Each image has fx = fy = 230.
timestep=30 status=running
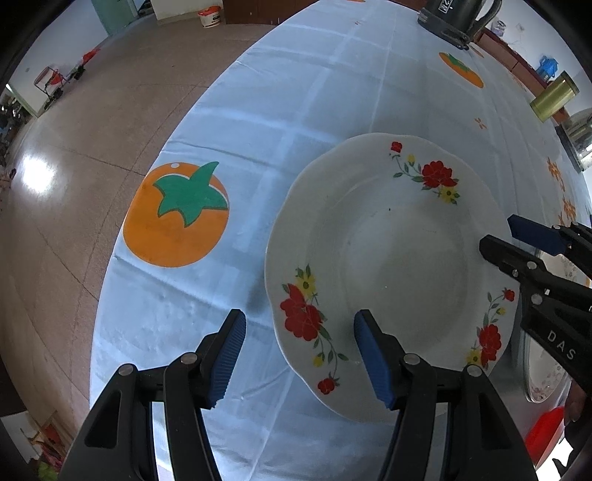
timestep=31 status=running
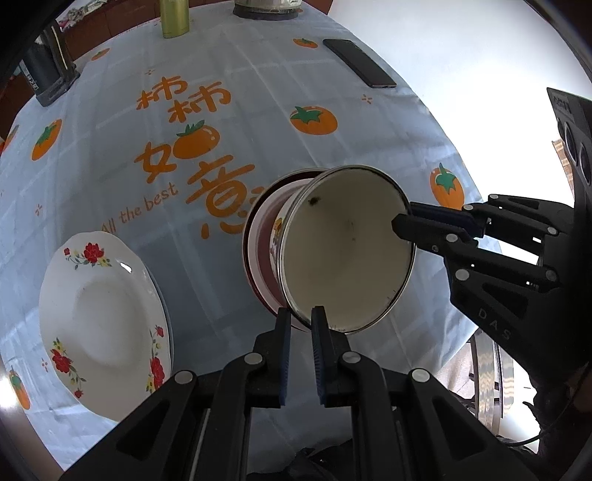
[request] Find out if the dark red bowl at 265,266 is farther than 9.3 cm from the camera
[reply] yes
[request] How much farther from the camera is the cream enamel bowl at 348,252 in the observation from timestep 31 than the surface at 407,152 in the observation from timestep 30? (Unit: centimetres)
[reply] 4.8 cm
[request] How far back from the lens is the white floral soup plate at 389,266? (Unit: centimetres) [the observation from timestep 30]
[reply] 13.2 cm
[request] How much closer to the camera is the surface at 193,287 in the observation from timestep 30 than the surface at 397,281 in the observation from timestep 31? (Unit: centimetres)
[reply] 3.3 cm
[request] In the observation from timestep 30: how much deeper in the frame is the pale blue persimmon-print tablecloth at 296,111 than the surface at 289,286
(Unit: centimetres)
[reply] 5.1 cm
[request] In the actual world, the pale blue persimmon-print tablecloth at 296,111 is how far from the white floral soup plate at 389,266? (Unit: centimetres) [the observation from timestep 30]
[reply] 13.6 cm
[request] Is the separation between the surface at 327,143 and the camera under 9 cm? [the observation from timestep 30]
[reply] no
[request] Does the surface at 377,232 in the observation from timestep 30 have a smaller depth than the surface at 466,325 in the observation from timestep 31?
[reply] yes
